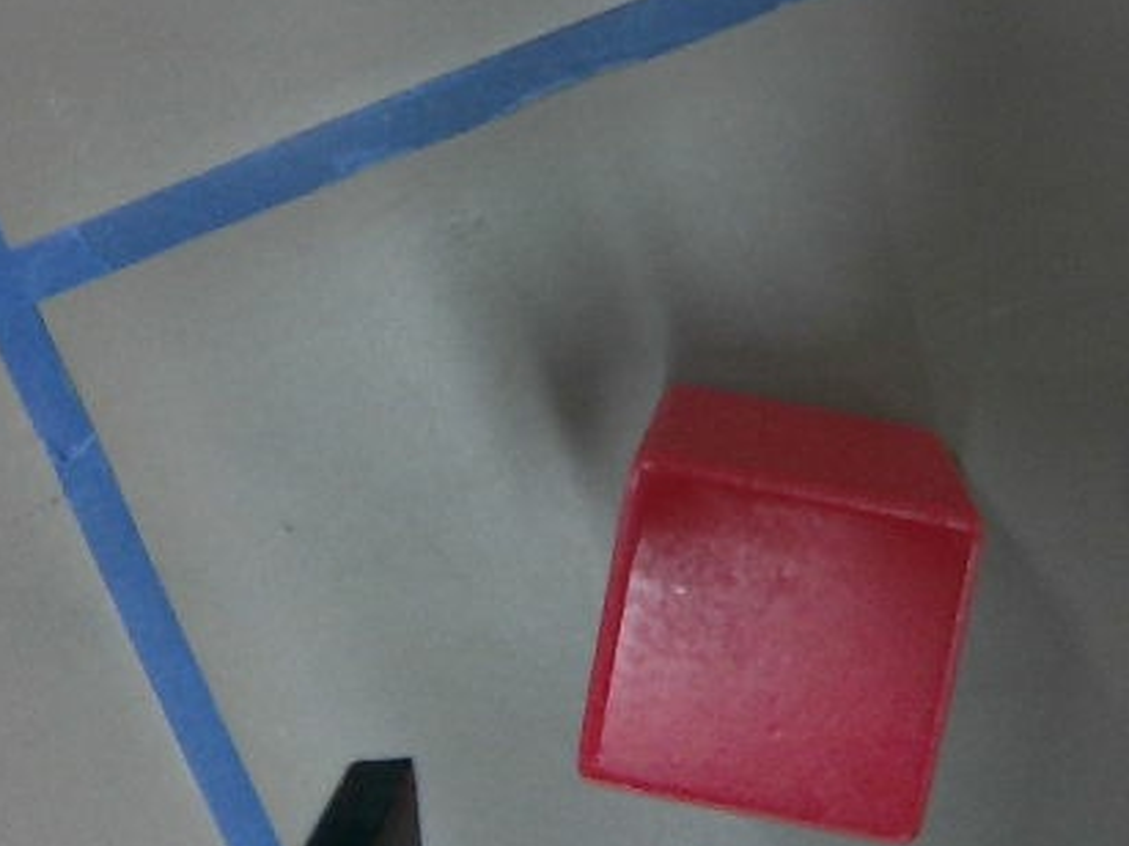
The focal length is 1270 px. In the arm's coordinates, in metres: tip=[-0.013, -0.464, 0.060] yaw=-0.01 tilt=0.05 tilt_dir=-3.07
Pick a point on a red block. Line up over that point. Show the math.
Red block: pixel (797, 545)
Spot straight below the gripper: (796, 734)
Error right in the picture ≈ 0.001 m
Error up in the picture ≈ 0.026 m
Picture right, in the arm's axes = (cos(yaw), sin(yaw)) = (cos(-0.01), sin(-0.01)) = (1.000, -0.010)
Picture up, in the arm's axes = (-sin(yaw), cos(yaw)) = (0.010, 1.000)
Move = error right × picture right + error up × picture up = 0.001 × (1.000, -0.010) + 0.026 × (0.010, 1.000) = (0.001, 0.026) m
Target = tip + move = (-0.013, -0.464) + (0.001, 0.026) = (-0.012, -0.438) m
Length of the move = √(0.001² + 0.026²) = 0.026 m
Already lined up (within 0.02 m)? 0.026 ≥ 0.02, so no
